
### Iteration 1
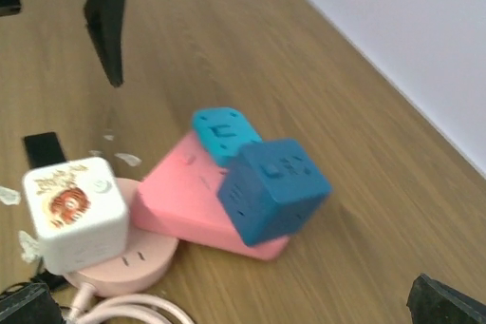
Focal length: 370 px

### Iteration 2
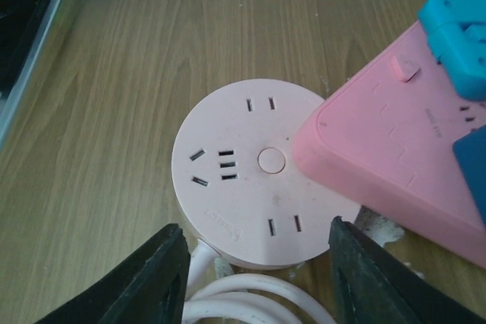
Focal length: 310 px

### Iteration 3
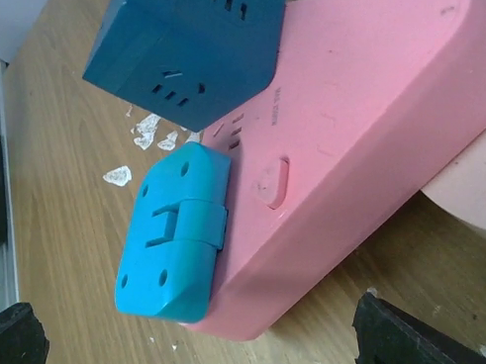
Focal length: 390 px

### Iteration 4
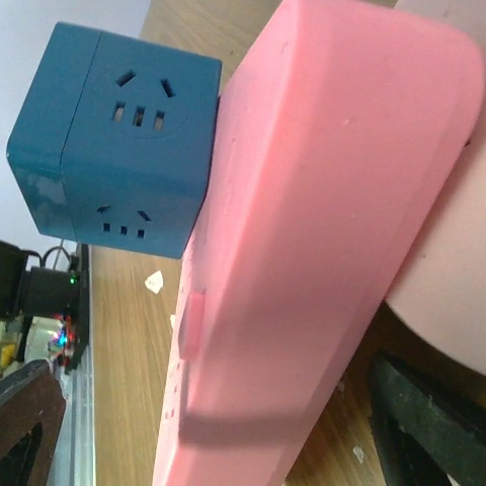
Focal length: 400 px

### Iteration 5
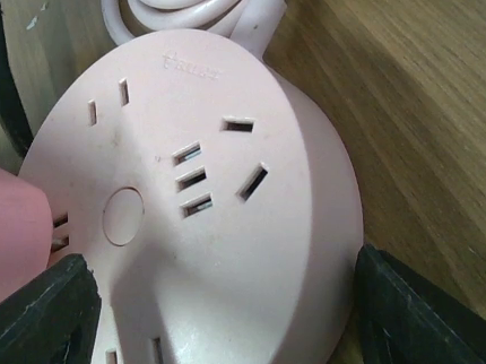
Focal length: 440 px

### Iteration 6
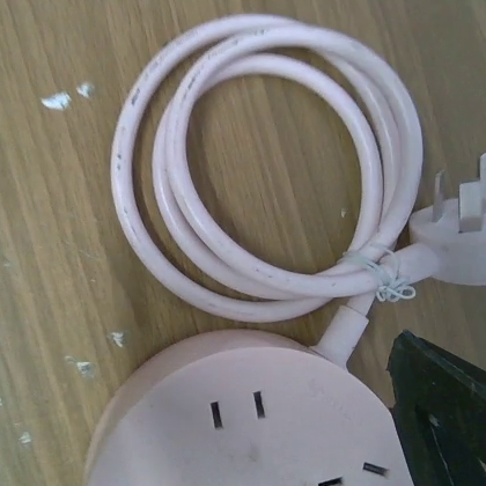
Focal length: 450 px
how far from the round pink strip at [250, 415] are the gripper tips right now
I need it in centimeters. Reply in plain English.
Distance from the claw tips to the round pink strip at [250, 415] is estimated at 4.5 cm.

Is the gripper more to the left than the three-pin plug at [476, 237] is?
Yes

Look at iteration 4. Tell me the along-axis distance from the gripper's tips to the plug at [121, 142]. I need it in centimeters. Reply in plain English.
Projected onto the approach axis, the distance from the fingertips to the plug at [121, 142] comes to 4.8 cm.

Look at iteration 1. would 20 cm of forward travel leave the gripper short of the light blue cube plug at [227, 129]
Yes

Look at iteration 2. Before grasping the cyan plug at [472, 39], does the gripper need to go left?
No

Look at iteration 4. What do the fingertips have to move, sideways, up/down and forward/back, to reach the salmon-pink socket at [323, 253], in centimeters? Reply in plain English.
Your fingertips get to the salmon-pink socket at [323, 253] if you move the hand 1.8 cm right, 4.1 cm up and 1.3 cm back.

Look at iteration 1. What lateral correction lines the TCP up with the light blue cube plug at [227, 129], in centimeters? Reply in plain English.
In the left-right direction, the light blue cube plug at [227, 129] is displaced from the claw by 0.6 cm left.

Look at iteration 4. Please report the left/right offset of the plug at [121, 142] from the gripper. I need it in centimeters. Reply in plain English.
With respect to the gripper tips, the lateral displacement of the plug at [121, 142] is 2.8 cm left.

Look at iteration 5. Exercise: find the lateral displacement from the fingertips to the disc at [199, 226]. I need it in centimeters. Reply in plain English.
The side-to-side move that centers the gripper on the disc at [199, 226] is 0.6 cm left.

